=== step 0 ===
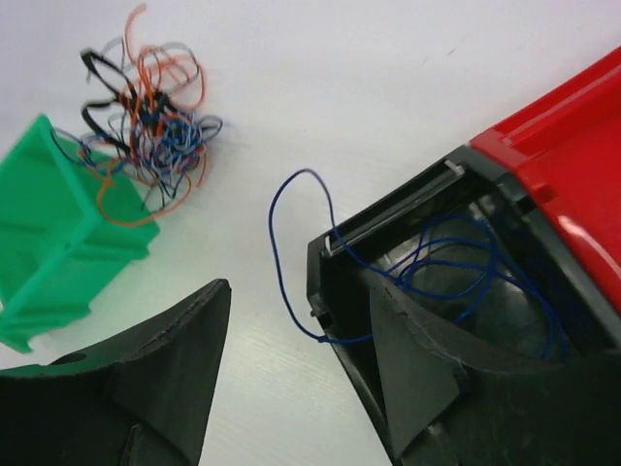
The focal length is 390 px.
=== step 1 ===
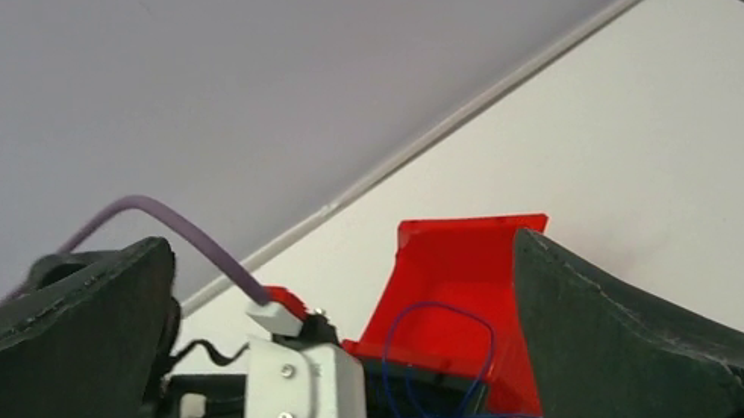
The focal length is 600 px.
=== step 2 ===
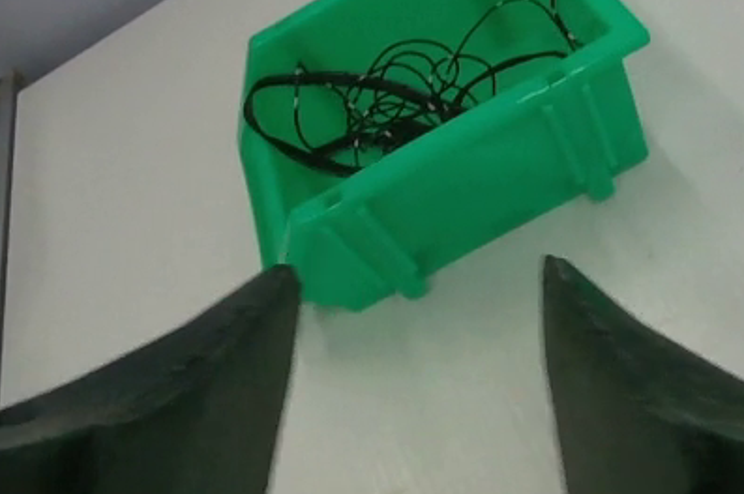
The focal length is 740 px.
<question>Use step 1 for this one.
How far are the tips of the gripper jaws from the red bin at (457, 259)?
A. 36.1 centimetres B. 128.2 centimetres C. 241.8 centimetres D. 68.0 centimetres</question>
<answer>A</answer>
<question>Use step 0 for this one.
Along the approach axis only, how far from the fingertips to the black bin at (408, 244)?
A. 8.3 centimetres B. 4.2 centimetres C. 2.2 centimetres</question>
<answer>A</answer>
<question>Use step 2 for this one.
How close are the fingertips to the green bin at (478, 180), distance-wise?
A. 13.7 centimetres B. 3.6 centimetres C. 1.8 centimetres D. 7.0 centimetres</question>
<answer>A</answer>
